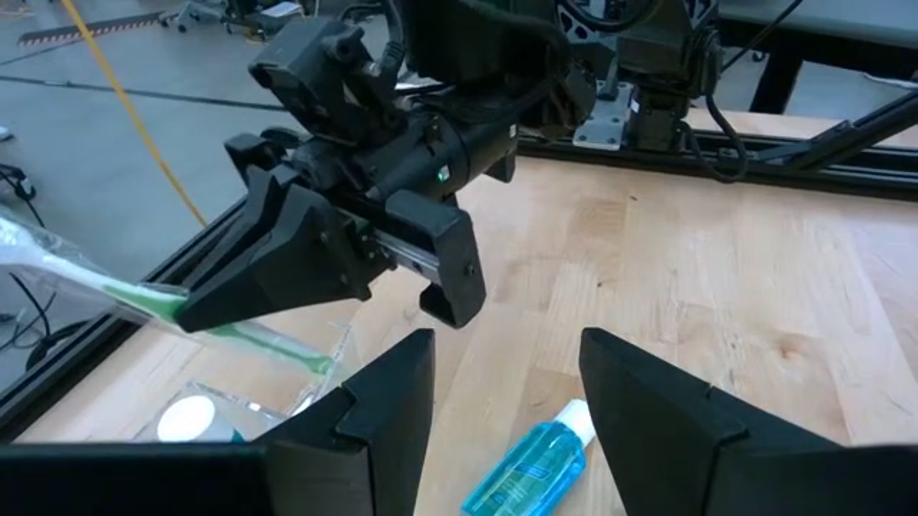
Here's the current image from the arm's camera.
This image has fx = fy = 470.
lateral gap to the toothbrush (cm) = left: 13.5
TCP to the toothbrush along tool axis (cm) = 6.4
